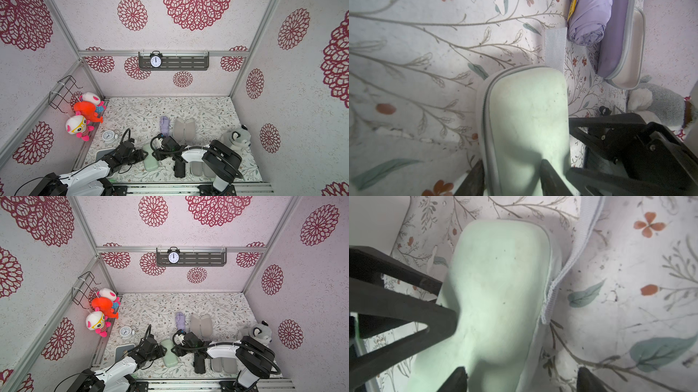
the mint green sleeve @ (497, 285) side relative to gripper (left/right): left
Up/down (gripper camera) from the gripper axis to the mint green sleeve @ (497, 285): up
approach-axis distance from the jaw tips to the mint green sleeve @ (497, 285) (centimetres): 3.1
